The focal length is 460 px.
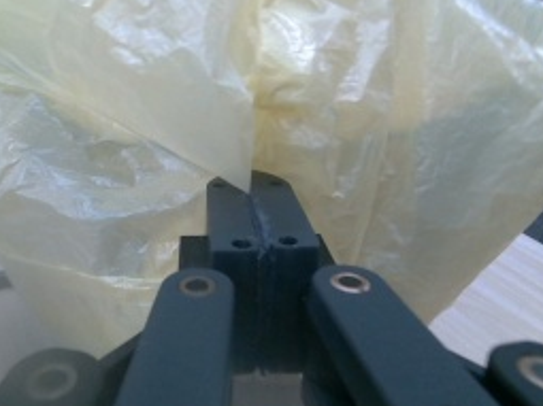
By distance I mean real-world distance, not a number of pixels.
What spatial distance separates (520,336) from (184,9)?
0.359 metres

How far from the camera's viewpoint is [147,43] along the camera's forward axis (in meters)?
0.106

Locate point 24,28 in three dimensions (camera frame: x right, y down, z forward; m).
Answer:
(-0.065, -0.046, 0.112)

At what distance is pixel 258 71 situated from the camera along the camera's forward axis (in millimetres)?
115

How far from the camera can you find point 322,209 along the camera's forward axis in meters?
0.131

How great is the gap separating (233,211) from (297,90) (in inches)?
1.58

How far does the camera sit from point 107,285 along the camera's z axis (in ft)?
0.413

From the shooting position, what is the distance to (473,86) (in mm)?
128

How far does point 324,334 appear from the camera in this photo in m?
0.070

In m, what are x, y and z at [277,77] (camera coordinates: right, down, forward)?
(0.001, -0.031, 0.116)

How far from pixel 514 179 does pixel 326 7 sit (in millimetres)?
69

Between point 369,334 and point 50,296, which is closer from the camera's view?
point 369,334

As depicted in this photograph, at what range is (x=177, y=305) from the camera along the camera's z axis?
0.064 metres

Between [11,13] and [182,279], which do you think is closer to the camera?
[182,279]

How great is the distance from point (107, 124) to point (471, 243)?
0.111 m

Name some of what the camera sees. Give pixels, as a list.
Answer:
- film (233, 120)

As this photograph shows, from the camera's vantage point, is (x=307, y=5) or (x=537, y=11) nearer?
(x=307, y=5)

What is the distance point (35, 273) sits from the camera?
5.20 inches
